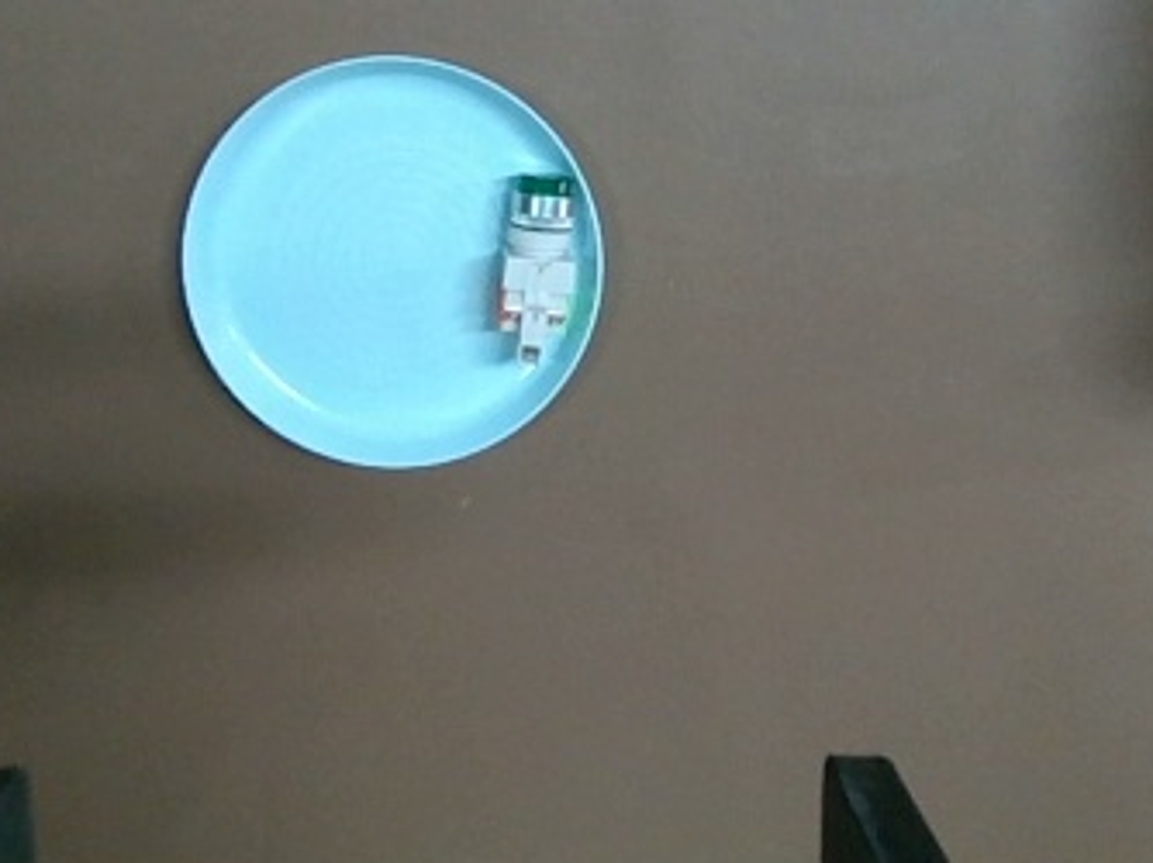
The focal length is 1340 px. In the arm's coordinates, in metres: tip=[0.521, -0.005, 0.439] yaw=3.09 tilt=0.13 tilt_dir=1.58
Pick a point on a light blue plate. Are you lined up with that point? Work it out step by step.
Light blue plate: pixel (340, 277)
Going straight down, the gripper lands at: (486, 211)
Error right in the image ≈ -0.066 m
Error up in the image ≈ -0.028 m
Image right, in the arm's axes = (cos(yaw), sin(yaw)) = (cos(3.09), sin(3.09)) = (-0.999, 0.052)
Image up, in the arm's axes = (-sin(yaw), cos(yaw)) = (-0.052, -0.999)
Move = error right × image right + error up × image up = -0.066 × (-0.999, 0.052) + (-0.028) × (-0.052, -0.999) = (0.067, 0.025) m
New position = tip + move = (0.521, -0.005) + (0.067, 0.025) = (0.588, 0.020) m
Length of the move = √(0.067² + 0.025²) = 0.072 m
Lined up (within 0.02 m)? 0.072 ≥ 0.02, so no
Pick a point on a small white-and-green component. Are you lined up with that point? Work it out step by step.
Small white-and-green component: pixel (540, 277)
Going straight down, the gripper lands at: (486, 211)
Error right in the image ≈ 0.023 m
Error up in the image ≈ -0.024 m
Image right, in the arm's axes = (cos(yaw), sin(yaw)) = (cos(3.09), sin(3.09)) = (-0.999, 0.052)
Image up, in the arm's axes = (-sin(yaw), cos(yaw)) = (-0.052, -0.999)
Move = error right × image right + error up × image up = 0.023 × (-0.999, 0.052) + (-0.024) × (-0.052, -0.999) = (-0.022, 0.025) m
New position = tip + move = (0.521, -0.005) + (-0.022, 0.025) = (0.499, 0.020) m
Length of the move = √((-0.022)² + 0.025²) = 0.033 m
Lined up (within 0.02 m)? 0.033 ≥ 0.02, so no
